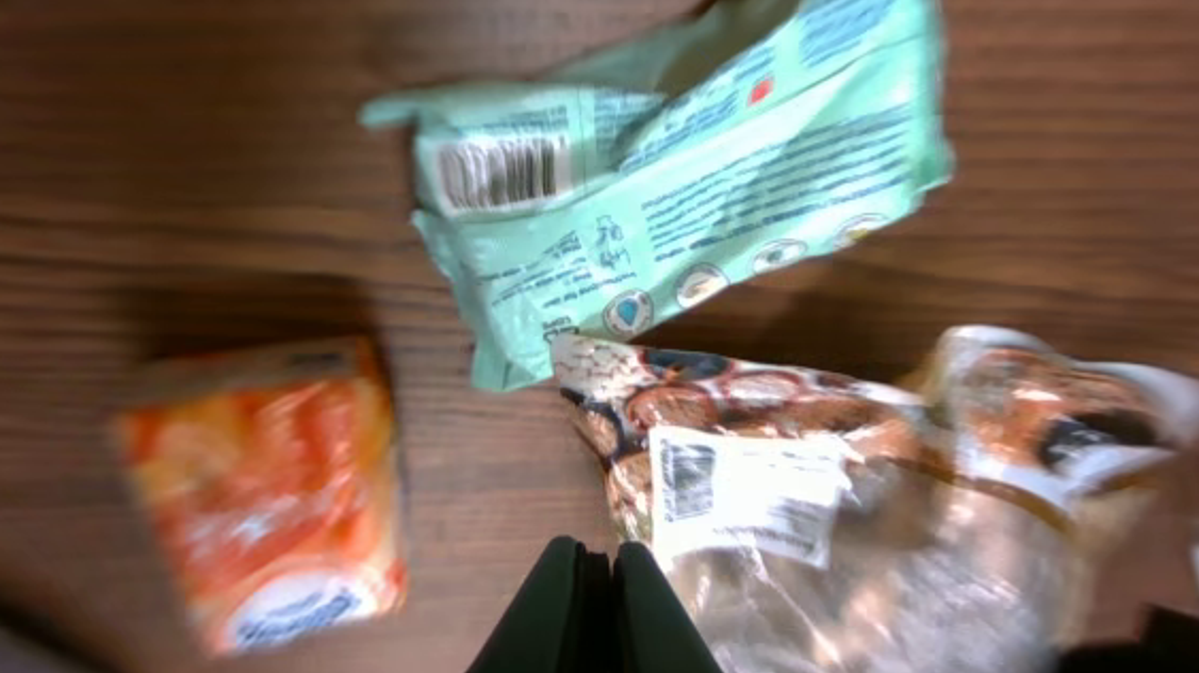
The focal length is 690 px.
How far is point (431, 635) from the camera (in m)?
0.223
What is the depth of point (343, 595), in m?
0.176
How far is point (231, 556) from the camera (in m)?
0.162
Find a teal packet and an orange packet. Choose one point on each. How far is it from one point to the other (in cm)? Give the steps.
Teal packet: at (629, 179), depth ≈ 14.4 cm
Orange packet: at (256, 427), depth ≈ 15.3 cm
Gap in the image plane ≈ 9.8 cm
Depth gap = 15.3 - 14.4 = 0.9 cm
Straight-line distance = √(gap in the image plane² + depth gap²) = √(9.8² + 0.9²) = 9.8 cm
